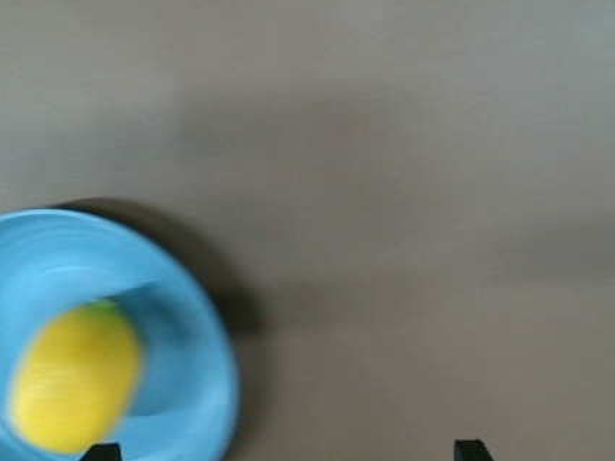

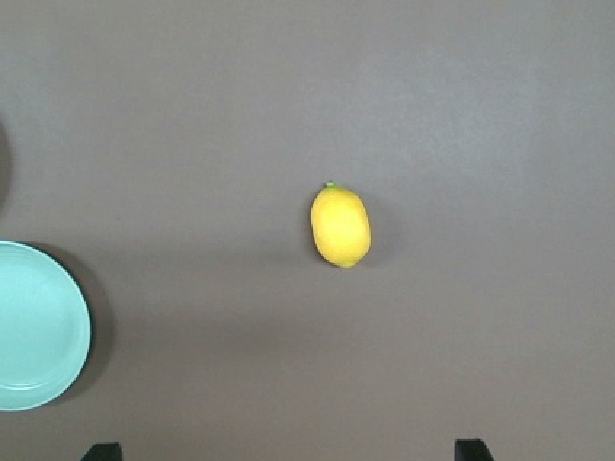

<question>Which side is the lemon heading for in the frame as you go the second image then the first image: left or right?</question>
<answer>Left.</answer>
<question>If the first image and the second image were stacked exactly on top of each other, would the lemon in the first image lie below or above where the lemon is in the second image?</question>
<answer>Below.</answer>
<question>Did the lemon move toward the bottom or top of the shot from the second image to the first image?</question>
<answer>Bottom.</answer>
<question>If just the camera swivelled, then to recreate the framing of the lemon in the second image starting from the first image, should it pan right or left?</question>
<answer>Left.</answer>
